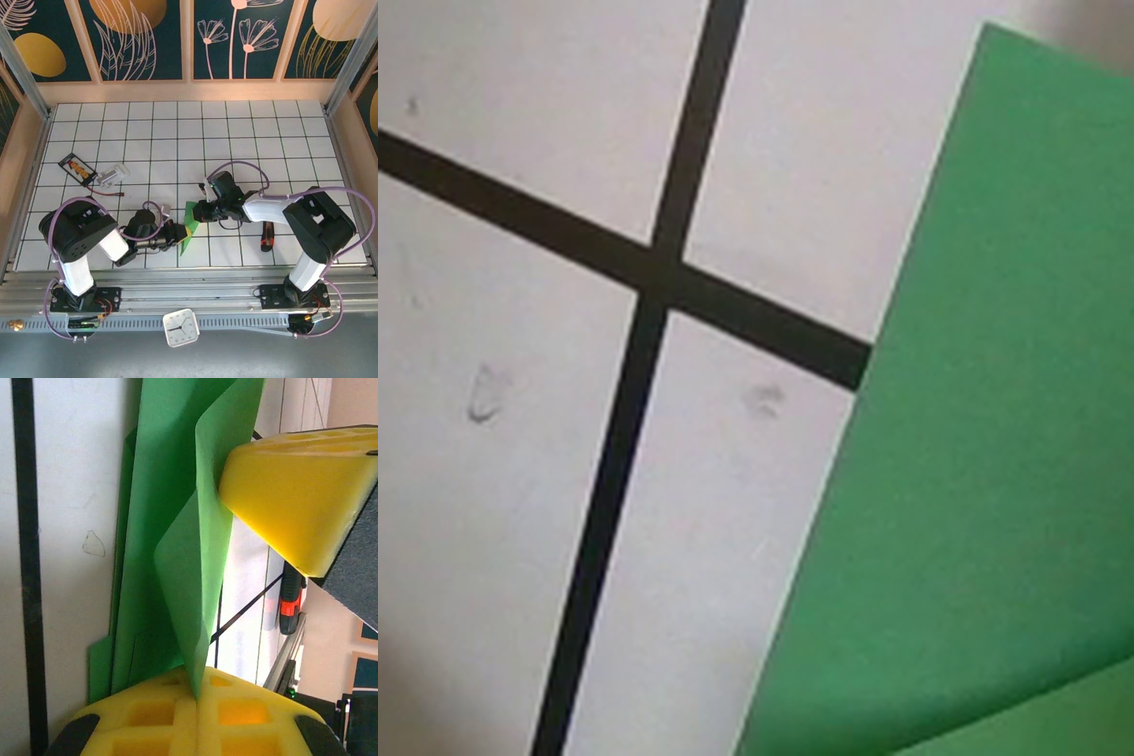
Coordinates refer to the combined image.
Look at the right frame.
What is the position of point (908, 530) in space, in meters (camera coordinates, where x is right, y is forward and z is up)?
(0.011, 0.108, -0.011)

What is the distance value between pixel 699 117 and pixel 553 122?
0.058 ft

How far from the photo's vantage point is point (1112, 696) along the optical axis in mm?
91

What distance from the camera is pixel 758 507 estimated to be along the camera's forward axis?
12.2 cm

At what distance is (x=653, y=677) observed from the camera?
0.427ft

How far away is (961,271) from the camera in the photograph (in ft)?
0.343

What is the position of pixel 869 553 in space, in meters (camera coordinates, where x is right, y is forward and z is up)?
(0.008, 0.110, -0.013)

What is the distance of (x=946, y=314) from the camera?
10.6 cm

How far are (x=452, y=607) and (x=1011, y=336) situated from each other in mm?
69

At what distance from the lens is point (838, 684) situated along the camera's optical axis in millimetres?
112

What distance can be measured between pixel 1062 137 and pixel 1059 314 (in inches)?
0.45

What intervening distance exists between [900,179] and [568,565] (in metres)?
0.048

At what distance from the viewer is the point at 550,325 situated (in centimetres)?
13.8

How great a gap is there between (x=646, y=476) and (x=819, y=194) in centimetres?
2.9

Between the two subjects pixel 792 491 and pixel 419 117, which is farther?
pixel 419 117

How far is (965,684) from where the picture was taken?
0.104 m

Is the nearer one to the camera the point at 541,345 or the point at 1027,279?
the point at 1027,279

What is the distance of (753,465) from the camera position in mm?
122

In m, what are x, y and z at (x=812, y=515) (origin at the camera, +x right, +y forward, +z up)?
(0.005, 0.118, -0.011)

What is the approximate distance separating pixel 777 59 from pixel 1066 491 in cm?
4.3
